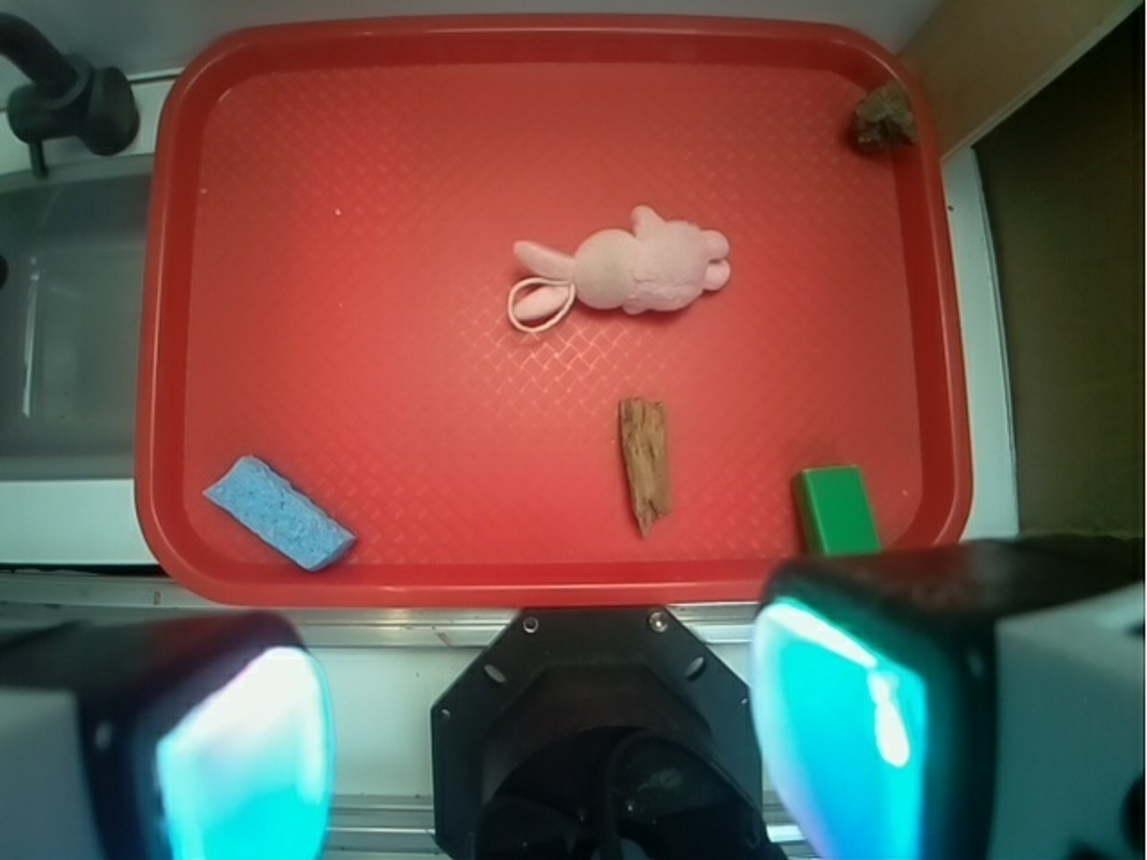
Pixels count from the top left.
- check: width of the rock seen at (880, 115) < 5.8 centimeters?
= Yes
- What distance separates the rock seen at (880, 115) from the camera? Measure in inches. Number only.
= 11.4
